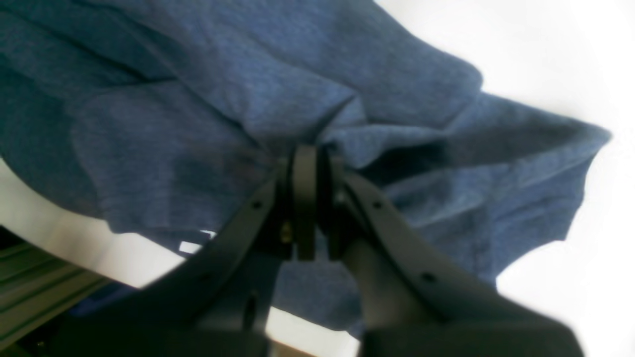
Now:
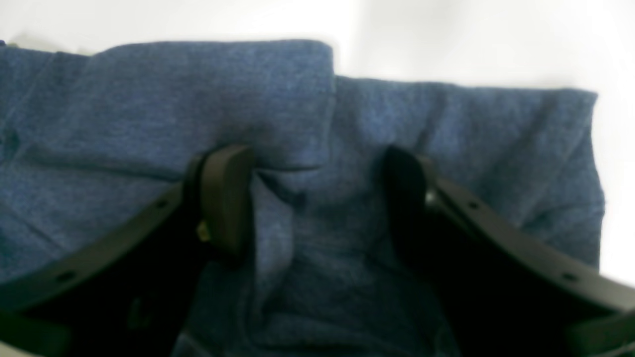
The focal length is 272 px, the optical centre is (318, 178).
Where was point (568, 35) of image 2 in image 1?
out of view
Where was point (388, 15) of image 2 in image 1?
out of view
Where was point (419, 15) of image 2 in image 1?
out of view
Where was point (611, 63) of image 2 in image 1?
out of view
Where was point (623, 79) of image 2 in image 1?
out of view
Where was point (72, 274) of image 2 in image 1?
on the gripper
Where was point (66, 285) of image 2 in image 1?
on the gripper
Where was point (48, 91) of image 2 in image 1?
out of view
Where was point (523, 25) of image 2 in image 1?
out of view
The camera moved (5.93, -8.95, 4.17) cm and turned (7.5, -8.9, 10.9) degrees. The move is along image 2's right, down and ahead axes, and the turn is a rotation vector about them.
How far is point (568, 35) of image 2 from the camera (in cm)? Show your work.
Same point in image 1: out of view, so can't triangulate
Depth by eye ≈ 11.5 cm
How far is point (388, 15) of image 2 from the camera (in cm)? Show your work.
Same point in image 1: out of view, so can't triangulate
Depth by eye ≈ 12.8 cm
